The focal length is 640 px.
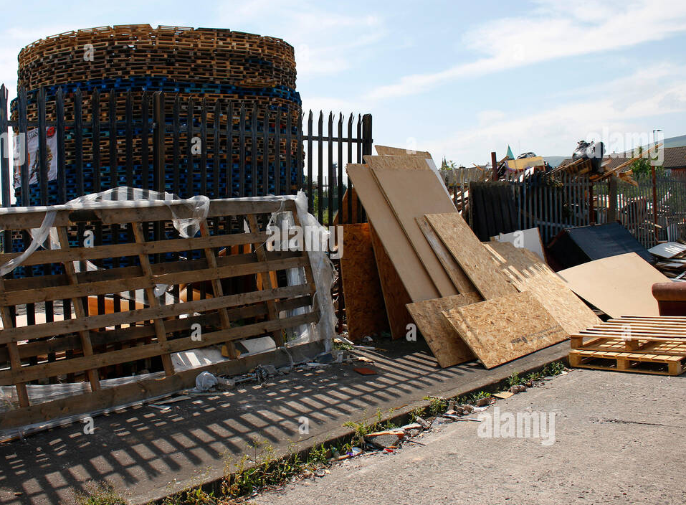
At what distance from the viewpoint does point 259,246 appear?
7243 mm

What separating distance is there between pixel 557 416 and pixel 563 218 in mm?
9113

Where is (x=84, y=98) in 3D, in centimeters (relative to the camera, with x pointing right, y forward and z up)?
(-401, 983, 239)

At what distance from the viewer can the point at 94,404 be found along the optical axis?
5.53m

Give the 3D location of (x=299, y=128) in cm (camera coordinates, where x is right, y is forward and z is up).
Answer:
(-59, 861, 166)

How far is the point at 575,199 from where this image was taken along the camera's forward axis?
14.5 meters

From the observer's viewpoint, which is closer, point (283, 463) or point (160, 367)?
point (283, 463)

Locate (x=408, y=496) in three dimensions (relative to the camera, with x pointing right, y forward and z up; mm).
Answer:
(414, 4070, -1555)

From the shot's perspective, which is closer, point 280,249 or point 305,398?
point 305,398

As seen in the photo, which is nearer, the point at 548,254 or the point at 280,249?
the point at 280,249

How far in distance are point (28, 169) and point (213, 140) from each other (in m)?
2.40

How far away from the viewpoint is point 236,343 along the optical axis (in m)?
7.28

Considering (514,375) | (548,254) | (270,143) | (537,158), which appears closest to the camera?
(514,375)

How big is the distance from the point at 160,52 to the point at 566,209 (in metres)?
9.08

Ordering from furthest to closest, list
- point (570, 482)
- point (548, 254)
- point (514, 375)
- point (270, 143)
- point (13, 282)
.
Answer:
point (548, 254)
point (270, 143)
point (514, 375)
point (13, 282)
point (570, 482)

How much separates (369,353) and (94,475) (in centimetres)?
424

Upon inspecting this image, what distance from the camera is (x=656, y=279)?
11.0 meters

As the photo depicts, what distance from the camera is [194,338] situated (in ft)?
21.0

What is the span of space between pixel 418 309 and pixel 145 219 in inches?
131

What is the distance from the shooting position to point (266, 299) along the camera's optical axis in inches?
283

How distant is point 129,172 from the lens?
679cm

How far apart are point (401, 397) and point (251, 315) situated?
1.99m

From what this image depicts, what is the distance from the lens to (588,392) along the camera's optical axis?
258 inches
